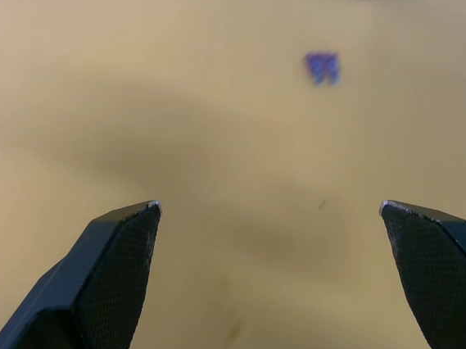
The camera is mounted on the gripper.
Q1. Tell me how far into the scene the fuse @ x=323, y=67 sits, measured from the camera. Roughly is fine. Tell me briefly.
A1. The fuse @ x=323, y=67 is at a depth of 19cm.

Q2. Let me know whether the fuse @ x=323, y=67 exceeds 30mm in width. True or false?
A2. false

